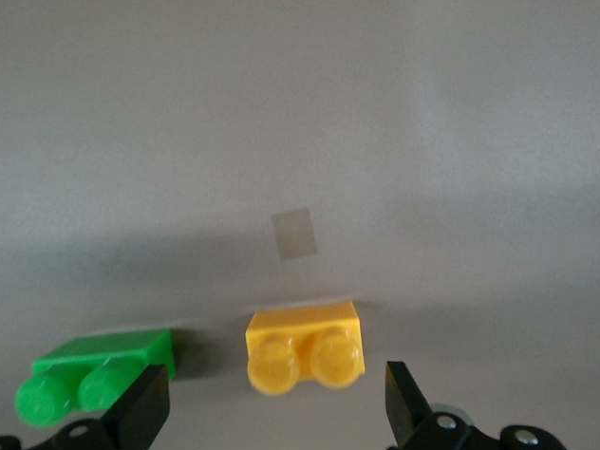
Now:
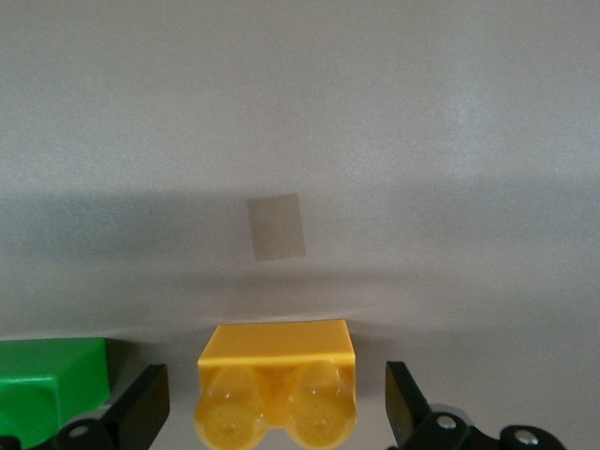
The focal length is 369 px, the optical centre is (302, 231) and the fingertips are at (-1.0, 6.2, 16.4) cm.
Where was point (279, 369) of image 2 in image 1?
[304, 334]
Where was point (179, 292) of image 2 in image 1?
[224, 290]
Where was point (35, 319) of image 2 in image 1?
[119, 317]
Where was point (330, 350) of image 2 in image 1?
[341, 318]
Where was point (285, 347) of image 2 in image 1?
[307, 320]
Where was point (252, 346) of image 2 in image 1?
[282, 322]
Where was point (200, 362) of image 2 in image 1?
[247, 333]
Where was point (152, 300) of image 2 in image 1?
[204, 296]
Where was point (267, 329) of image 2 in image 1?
[292, 311]
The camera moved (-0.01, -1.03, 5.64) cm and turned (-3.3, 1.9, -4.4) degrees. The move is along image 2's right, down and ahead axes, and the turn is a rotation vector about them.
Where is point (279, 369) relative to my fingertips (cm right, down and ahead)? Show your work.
Same point in image 1: (304, 334)
Lens distortion: small
Without the rotation = (304, 334) rotated by (3.3, -1.9, 4.4) degrees = (285, 311)
Parallax in y = 311 - 369 = -58 px
Pixels from centre = 311 - 231 = 80 px
Depth = (focal length · move down - pixels from centre · move ahead) / parallax = (369 · (-1.03) - 80 · 5.64) / (-58) = (-380.07 - 451.2) / (-58) = -831.27 / (-58) = 14.3 cm
Right of the camera = (x - centre x) · depth / focal length = (279 - 302) · 14.3 / 369 = -0.9 cm
Down from the camera = (y - centre y) · depth / focal length = (369 - 231) · 14.3 / 369 = 5.3 cm
From the fingertips = (right, down, depth) - fingertips = (-0.9, 5.3, 14.3) - (-1.0, 6.2, 16.4) = (0.1, -0.9, -2.1) cm
Between the fingers? maybe
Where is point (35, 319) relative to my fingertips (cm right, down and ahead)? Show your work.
Same point in image 1: (119, 317)
Lens distortion: small
Without the rotation = (119, 317) rotated by (3.3, -1.9, 4.4) degrees = (100, 281)
Parallax in x = 100 - 35 = 65 px
Pixels from centre = 100 - 302 = -202 px
Depth = (focal length · move right - pixels from centre · move ahead) / parallax = (369 · (-0.01) - (-202) · 5.64) / 65 = (-3.69 - (-1139.28)) / 65 = 1135.59 / 65 = 17.5 cm
Right of the camera = (x - centre x) · depth / focal length = (35 - 302) · 17.5 / 369 = -12.7 cm
Down from the camera = (y - centre y) · depth / focal length = (319 - 231) · 17.5 / 369 = 4.2 cm
From the fingertips = (right, down, depth) - fingertips = (-12.7, 4.2, 17.5) - (-1.0, 6.2, 16.4) = (-11.7, -2.0, 1.1) cm
Between the fingers? no
